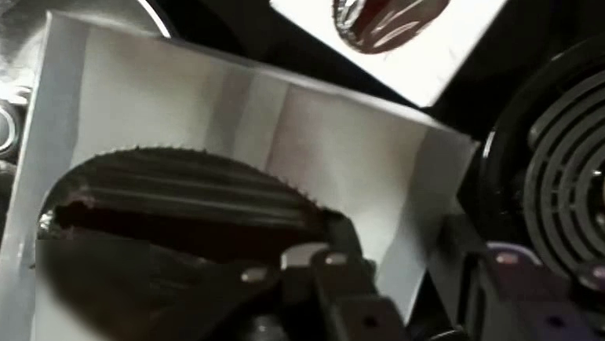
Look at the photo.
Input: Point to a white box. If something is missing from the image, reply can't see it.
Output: (439,64)
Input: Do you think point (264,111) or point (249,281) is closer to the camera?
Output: point (249,281)
